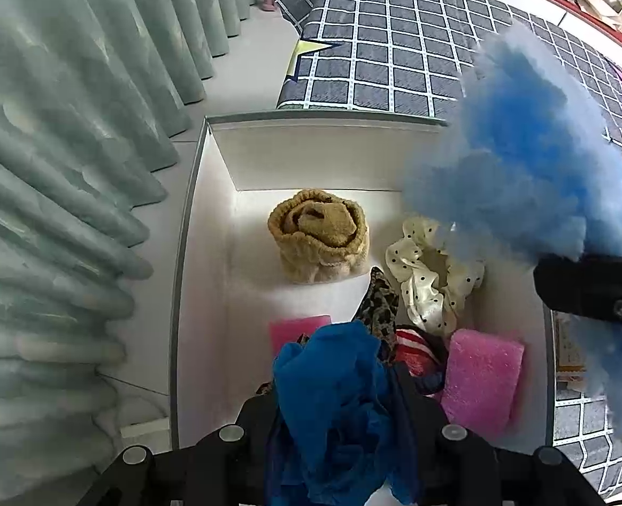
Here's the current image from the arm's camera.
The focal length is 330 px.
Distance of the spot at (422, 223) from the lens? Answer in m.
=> ~0.219 metres
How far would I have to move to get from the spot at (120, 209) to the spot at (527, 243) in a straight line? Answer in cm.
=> ~85.8 centimetres
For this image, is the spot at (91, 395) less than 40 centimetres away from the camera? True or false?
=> false
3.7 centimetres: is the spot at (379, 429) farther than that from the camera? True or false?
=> true
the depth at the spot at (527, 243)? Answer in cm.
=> ~7.4 centimetres
